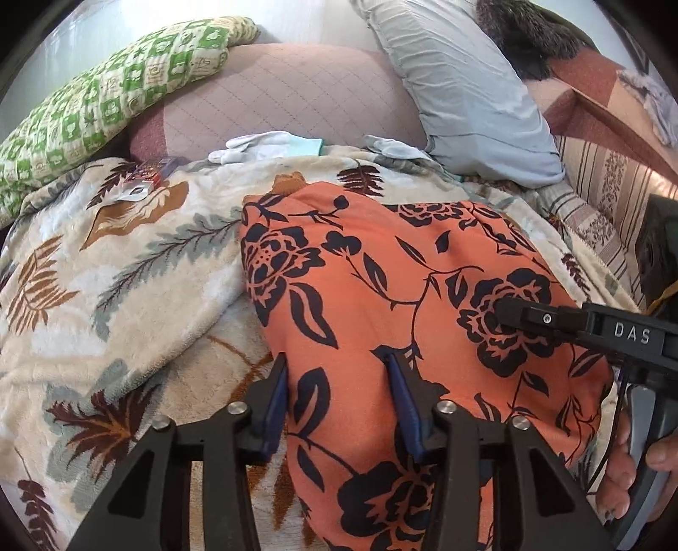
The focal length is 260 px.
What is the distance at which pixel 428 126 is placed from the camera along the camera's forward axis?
0.331m

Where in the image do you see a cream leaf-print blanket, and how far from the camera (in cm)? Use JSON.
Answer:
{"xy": [127, 276], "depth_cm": 18.7}

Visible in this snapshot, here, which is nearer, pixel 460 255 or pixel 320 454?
pixel 320 454

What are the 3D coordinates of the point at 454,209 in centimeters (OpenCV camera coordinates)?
(10.4, -7.4, 21.0)

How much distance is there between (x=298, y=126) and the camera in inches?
13.76

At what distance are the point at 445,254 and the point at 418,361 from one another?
0.292ft

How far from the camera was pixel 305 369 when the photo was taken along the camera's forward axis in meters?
0.105

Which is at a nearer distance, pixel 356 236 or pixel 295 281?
pixel 295 281

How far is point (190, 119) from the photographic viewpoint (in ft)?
0.959

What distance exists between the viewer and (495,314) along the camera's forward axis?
0.487ft

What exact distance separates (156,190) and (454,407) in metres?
0.387

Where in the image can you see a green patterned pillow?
[98,102]

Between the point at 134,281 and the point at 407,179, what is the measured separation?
0.370 metres

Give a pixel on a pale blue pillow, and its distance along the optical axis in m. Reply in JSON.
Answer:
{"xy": [466, 85], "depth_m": 0.263}

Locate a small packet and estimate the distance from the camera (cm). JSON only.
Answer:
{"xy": [148, 174], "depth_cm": 27.7}

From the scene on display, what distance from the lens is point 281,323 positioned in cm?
12.5

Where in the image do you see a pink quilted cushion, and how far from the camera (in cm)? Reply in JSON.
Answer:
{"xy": [297, 98], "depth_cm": 32.4}

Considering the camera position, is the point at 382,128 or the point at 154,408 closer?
the point at 154,408

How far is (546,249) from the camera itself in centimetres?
31.5

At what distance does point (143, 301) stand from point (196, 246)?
0.242 ft

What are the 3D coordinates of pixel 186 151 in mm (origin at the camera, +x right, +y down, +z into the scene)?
(-245, -227, 323)

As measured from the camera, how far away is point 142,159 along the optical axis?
0.307m
